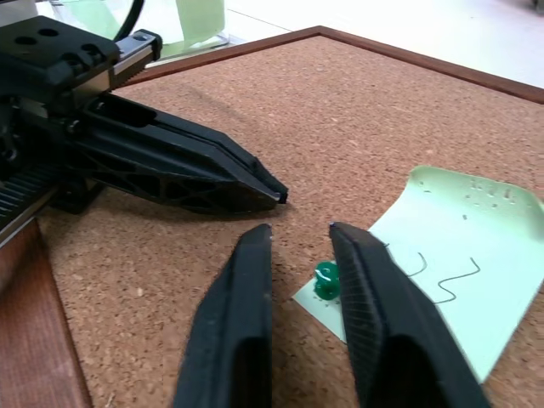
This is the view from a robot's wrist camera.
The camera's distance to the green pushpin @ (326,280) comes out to 9.6 cm.
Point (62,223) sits 12.9 cm from the camera.
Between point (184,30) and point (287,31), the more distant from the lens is point (287,31).
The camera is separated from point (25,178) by 11.4 cm.
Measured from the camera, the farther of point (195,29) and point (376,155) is point (195,29).
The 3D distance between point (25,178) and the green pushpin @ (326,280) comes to 10.6 cm.
